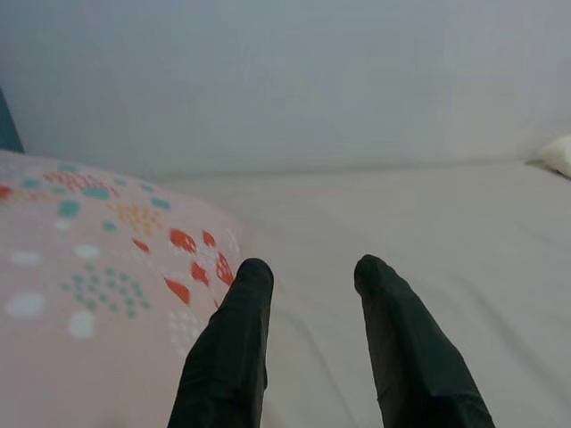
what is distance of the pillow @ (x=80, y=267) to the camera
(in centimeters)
27.4 cm
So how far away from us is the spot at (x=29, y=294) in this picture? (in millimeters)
234 mm
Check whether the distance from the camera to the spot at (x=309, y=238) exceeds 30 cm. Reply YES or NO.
YES
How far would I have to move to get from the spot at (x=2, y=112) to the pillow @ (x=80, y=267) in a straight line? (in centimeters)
47.7 cm
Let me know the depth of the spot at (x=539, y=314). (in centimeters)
50.5 cm
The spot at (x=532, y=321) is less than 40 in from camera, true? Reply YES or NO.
YES
